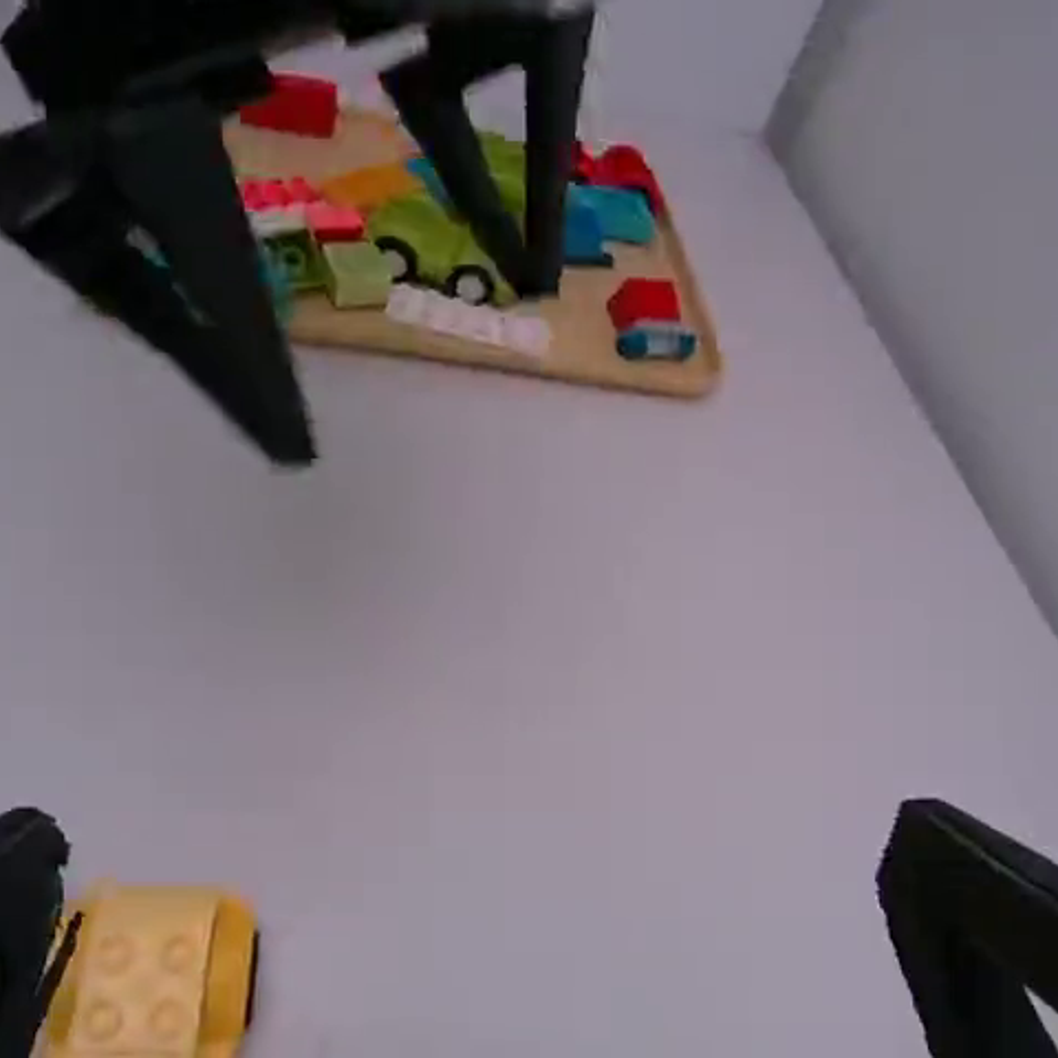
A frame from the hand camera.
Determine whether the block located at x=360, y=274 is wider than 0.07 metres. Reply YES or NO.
NO
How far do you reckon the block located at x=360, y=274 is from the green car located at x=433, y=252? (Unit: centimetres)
around 5.1 centimetres
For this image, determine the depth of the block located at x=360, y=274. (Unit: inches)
around 18.9 inches
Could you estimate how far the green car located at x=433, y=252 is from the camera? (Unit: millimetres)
around 506 millimetres
